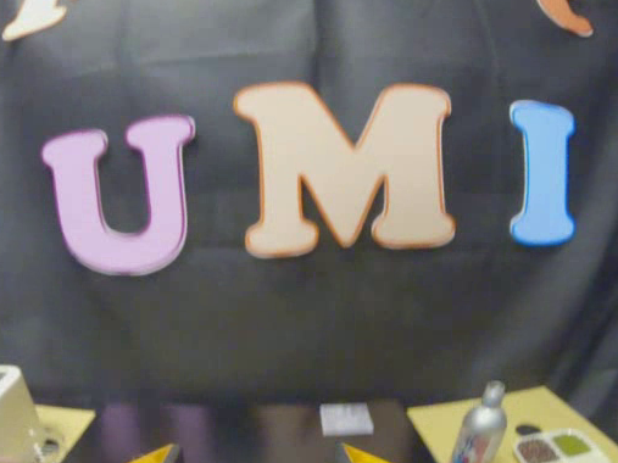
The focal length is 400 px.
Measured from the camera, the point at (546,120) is 656 mm away.
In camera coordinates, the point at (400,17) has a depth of 638 mm.
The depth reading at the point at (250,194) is 645 mm.
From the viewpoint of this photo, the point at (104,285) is 639 mm away.
